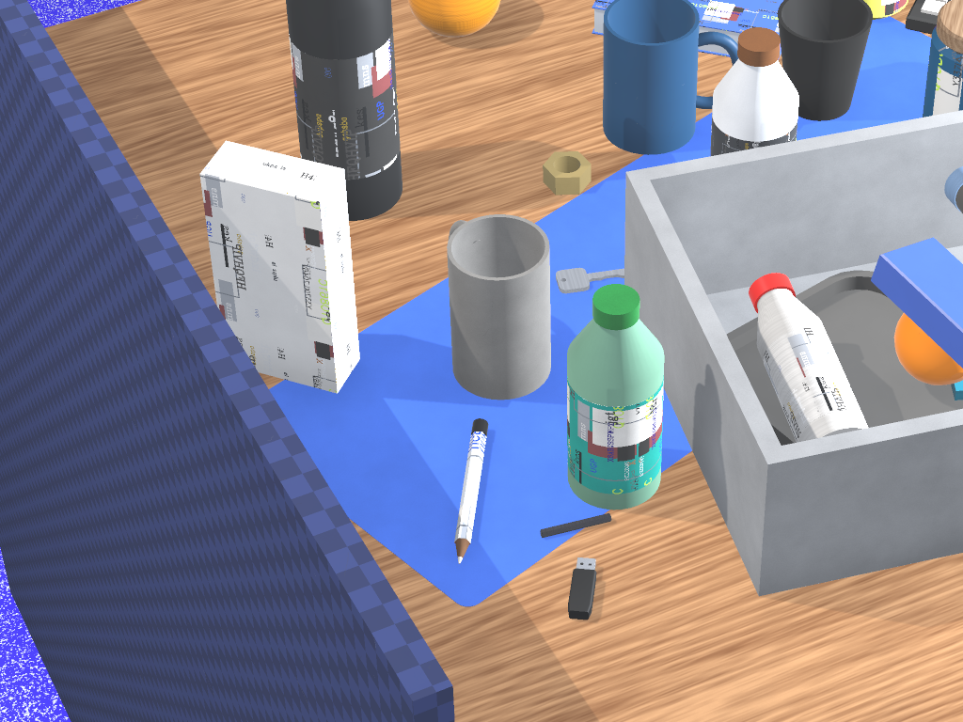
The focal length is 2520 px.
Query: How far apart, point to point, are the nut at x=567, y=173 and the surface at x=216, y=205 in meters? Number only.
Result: 0.34
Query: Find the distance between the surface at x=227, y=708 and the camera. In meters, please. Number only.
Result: 1.59
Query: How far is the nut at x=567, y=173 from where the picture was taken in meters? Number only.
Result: 1.92
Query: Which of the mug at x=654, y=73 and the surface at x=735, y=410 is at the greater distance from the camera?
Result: mug at x=654, y=73
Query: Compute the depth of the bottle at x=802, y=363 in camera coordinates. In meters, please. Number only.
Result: 1.68
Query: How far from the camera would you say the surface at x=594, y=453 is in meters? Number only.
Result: 1.65
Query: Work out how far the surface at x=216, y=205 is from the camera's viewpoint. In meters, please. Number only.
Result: 1.70
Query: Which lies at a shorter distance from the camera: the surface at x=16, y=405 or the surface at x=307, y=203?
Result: surface at x=307, y=203
